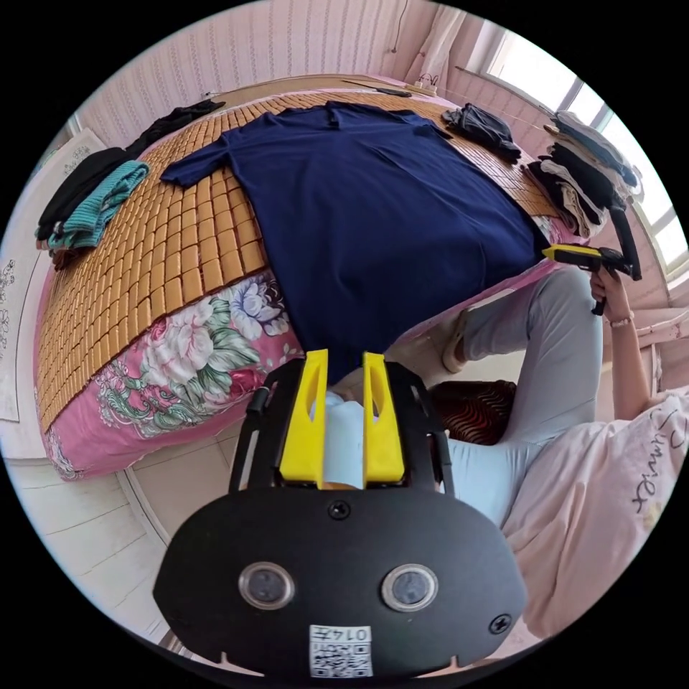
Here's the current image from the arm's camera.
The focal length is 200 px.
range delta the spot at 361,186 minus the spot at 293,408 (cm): 13
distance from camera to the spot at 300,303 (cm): 18
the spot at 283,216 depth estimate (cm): 19
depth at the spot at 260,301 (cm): 18
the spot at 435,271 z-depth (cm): 20
